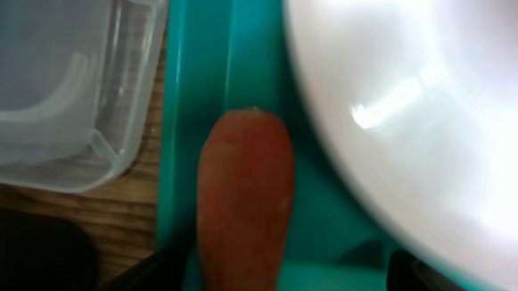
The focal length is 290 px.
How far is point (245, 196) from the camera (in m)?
0.080
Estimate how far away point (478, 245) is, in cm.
9.6
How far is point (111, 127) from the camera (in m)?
0.105
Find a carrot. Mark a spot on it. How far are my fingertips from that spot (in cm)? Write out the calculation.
Where the fingertips would meet: pixel (283, 261), depth ≈ 9.5 cm
Carrot: pixel (244, 194), depth ≈ 8.0 cm
Forward = object depth − fingertip depth = 8.0 − 9.5 = -1.5 cm
Right of the fingertips ≈ -1.0 cm
Down from the fingertips ≈ -2.4 cm
Distance = √(forward² + right² + down²) = √((-1.5)² + (-1.0)² + (-2.4)²) = 3.0 cm
